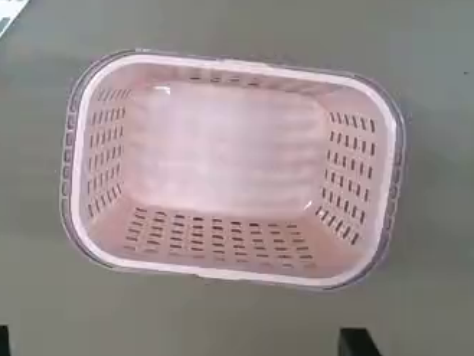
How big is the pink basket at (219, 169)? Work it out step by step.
Physical span ≈ 29.6 cm
Edges: (65, 154), (398, 186)
Span in pixels = √((398 - 65)² + (186 - 154)²) = 335 px
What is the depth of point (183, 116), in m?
0.656
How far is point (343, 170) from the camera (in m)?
0.598
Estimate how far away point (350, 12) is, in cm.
65.3
